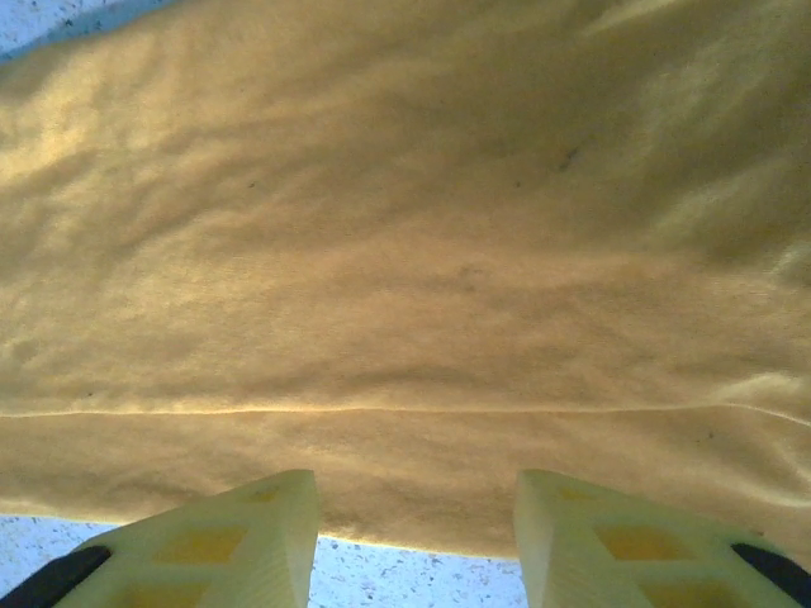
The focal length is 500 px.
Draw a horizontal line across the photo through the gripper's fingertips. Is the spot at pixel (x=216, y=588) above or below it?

below

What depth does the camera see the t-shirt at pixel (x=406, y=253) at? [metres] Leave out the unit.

0.151

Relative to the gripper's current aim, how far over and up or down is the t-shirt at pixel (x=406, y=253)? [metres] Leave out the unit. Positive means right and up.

-0.002, 0.021

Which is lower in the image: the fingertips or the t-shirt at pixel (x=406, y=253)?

the fingertips

